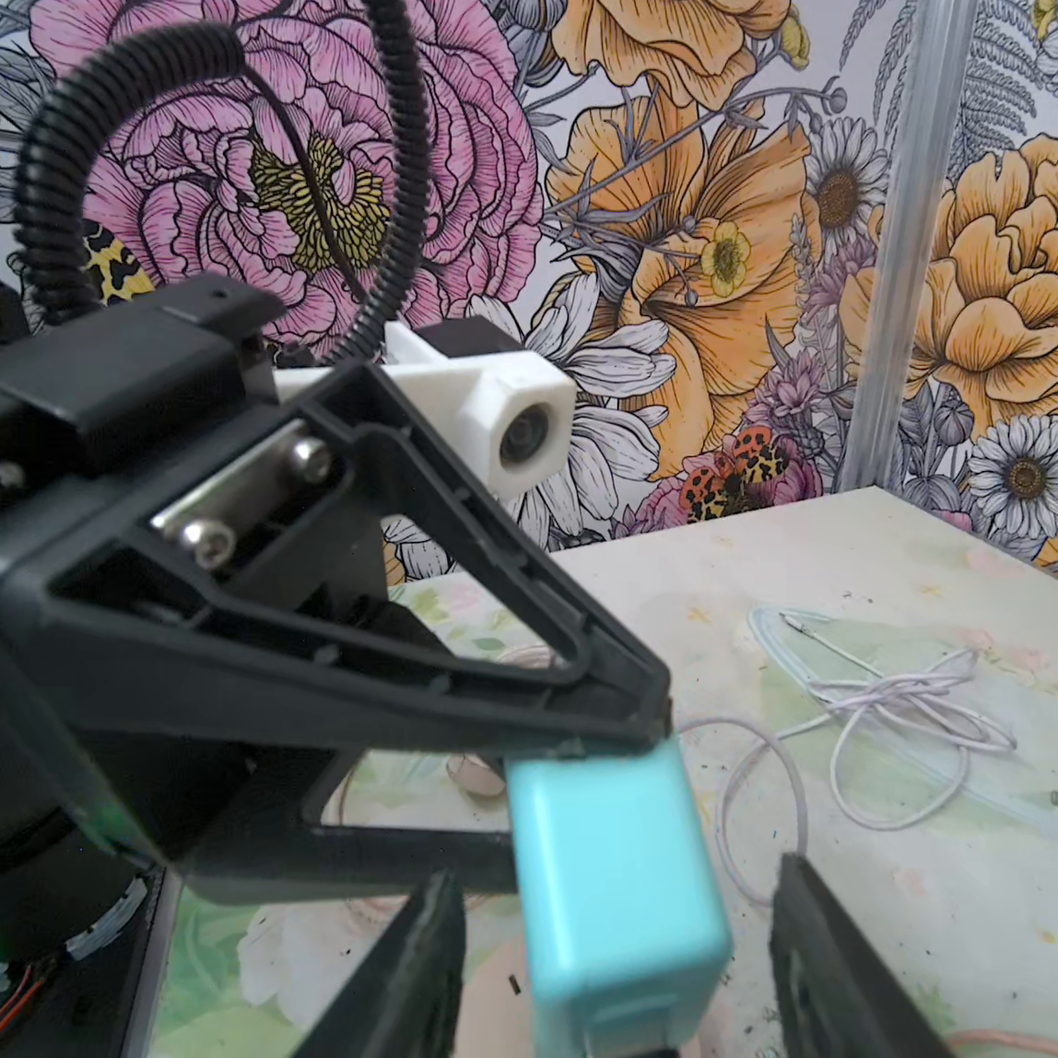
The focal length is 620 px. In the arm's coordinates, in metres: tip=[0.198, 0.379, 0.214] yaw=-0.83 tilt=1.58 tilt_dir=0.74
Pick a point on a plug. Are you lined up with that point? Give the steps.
Plug: at (613, 910)
Going straight down, the gripper lands at: (611, 891)
Offset right in the image ≈ 0.001 m
Offset up in the image ≈ -0.011 m
Image right, in the arm's axes = (cos(yaw), sin(yaw)) = (cos(-0.83), sin(-0.83)) = (0.675, -0.738)
Image up, in the arm's axes = (-sin(yaw), cos(yaw)) = (0.738, 0.675)
Move = offset right · image right + offset up · image up = 0.001 · (0.675, -0.738) + (-0.011) · (0.738, 0.675) = (-0.007, -0.008) m
Goal = tip + move = (0.198, 0.379) + (-0.007, -0.008) = (0.191, 0.371) m
Distance to move = √((-0.007)² + (-0.008)²) = 0.011 m
Lined up (within 0.02 m)? 0.011 < 0.02, so yes
